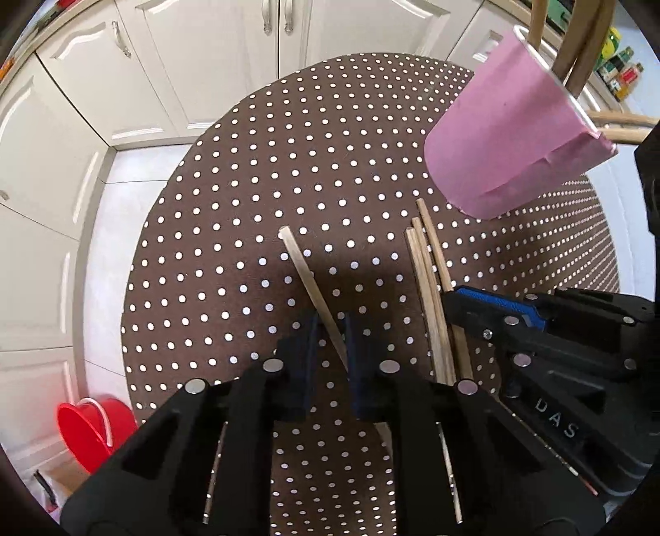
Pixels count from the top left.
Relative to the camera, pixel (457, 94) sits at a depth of 177 millimetres.
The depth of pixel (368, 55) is 171 millimetres.
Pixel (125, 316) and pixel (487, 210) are 226 millimetres apart.
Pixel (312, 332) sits 101 millimetres from the camera.
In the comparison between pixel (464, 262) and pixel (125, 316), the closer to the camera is pixel (125, 316).
